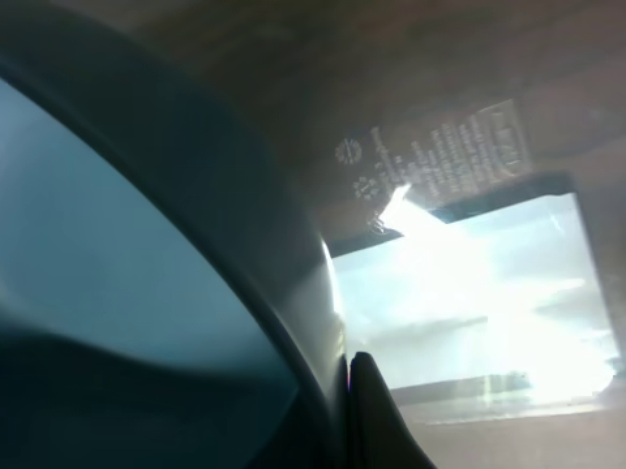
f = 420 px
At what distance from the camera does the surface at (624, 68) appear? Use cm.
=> ~11.8 centimetres.
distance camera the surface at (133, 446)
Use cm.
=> ~14.5 centimetres.
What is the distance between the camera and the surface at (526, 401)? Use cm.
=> ~17.8 centimetres.
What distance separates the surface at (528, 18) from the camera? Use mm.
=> ~120 millimetres.
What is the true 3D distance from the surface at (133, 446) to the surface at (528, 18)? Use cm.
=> ~18.5 centimetres.
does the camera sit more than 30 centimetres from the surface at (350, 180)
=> No.
